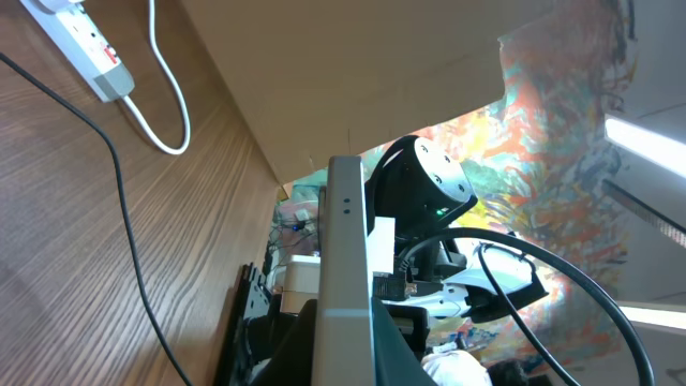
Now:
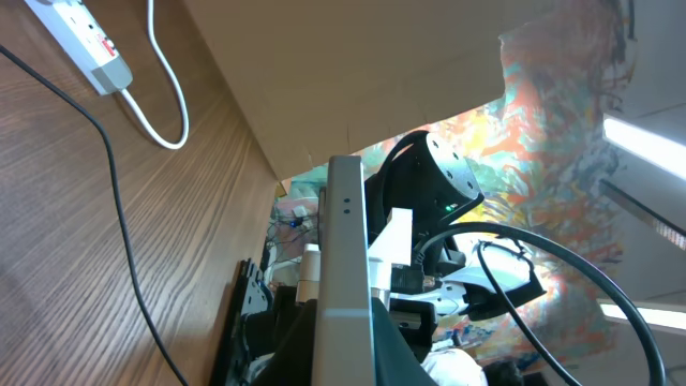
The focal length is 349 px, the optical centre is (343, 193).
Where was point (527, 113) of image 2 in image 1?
[528, 114]
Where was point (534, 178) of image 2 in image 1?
[536, 179]
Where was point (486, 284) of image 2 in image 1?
[487, 286]
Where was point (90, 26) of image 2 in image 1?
[92, 34]
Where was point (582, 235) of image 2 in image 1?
[585, 236]
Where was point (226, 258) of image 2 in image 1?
[228, 263]
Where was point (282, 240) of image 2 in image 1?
[284, 244]
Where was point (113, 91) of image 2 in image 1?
[115, 98]
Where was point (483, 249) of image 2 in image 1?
[484, 251]
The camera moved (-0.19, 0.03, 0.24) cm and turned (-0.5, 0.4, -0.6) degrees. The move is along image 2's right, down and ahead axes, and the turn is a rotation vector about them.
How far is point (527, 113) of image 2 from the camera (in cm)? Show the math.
Match in image 1: (528, 114)
Lens distortion: small
Without the rotation = (528, 114) rotated by (0.5, -0.4, 0.6) degrees = (526, 113)
Disparity in x = 526 − 527 = -1 px, too small to triangulate
Estimated depth ≈ 236.1 cm
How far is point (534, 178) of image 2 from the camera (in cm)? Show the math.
Match in image 1: (536, 179)
Lens distortion: small
Without the rotation = (536, 179) rotated by (0.5, -0.4, 0.6) degrees = (533, 178)
Disparity in x = 533 − 534 = -1 px, too small to triangulate
Estimated depth ≈ 260.4 cm
